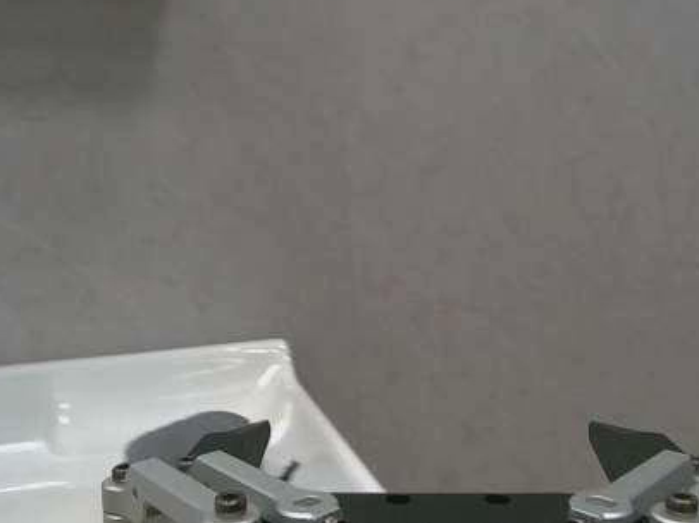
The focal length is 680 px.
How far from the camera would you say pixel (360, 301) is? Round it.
74 cm

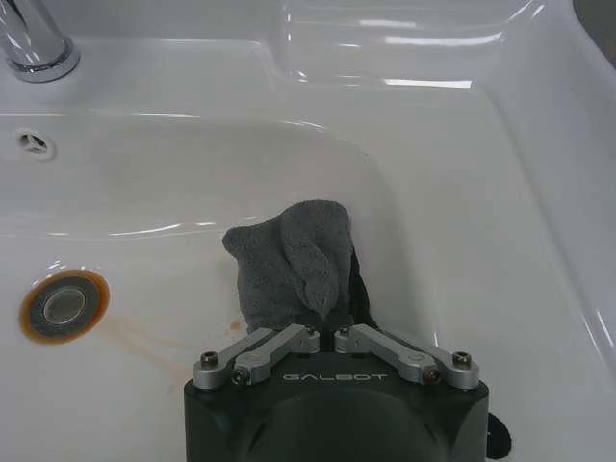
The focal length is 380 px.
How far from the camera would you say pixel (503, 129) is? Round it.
27 cm

